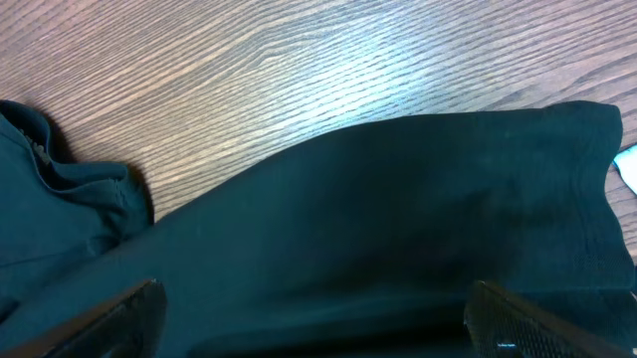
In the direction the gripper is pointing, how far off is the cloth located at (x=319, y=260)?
Approx. 11.5 cm.
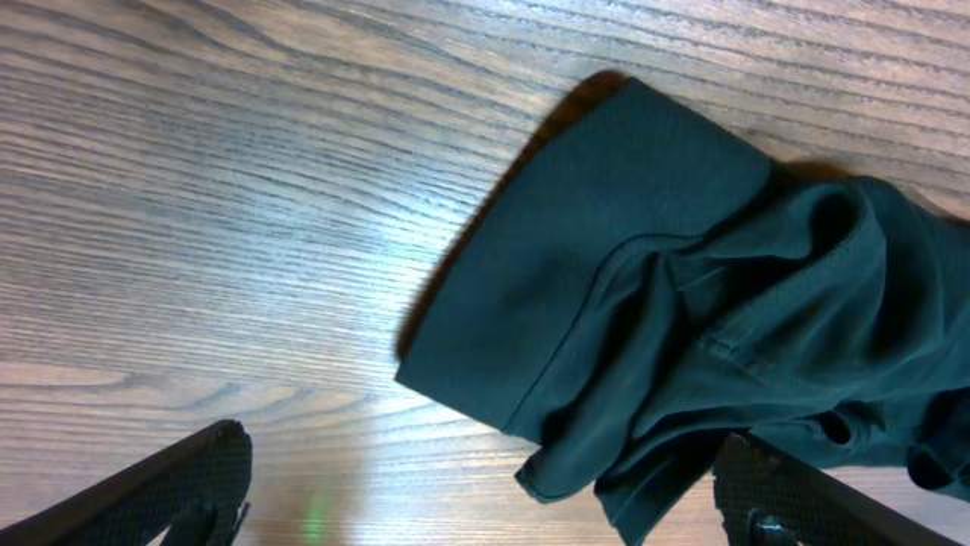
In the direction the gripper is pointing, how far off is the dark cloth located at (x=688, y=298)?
Approx. 11.5 cm.
